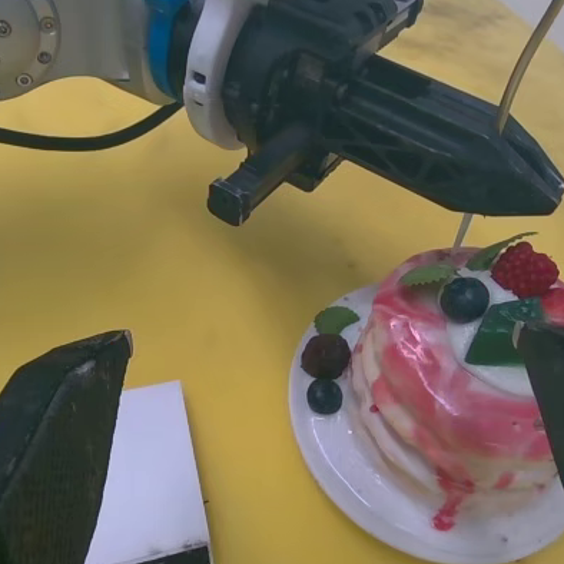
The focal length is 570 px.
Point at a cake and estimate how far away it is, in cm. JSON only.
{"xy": [453, 423], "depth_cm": 17.3}
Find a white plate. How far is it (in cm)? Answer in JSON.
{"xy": [347, 467], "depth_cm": 21.1}
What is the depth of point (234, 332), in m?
0.254
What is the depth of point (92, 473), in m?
0.082
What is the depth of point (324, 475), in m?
0.211
